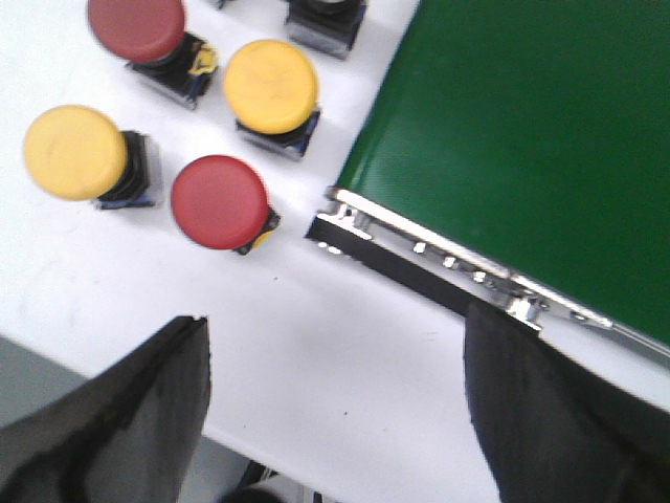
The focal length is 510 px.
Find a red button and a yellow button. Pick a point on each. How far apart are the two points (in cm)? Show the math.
Red button: pixel (220, 196), depth: about 20.1 cm
Yellow button: pixel (75, 154), depth: about 19.9 cm
Difference across the image: about 5.7 cm
Depth difference = 20.1 - 19.9 = 0.2 cm
Straight-line distance = sqrt(difference across the image^2 + depth difference^2) = sqrt(5.7^2 + 0.2^2) = 5.7 cm
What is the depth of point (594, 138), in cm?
22.0
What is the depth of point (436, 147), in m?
0.214
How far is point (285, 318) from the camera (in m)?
0.276
